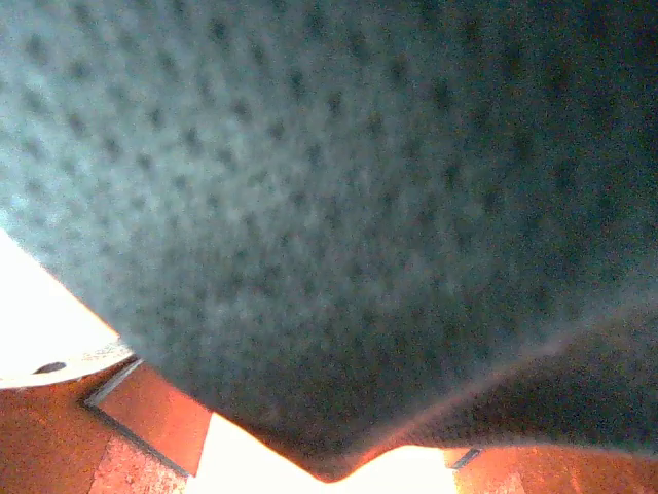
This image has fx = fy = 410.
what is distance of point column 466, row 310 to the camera 4.7 centimeters
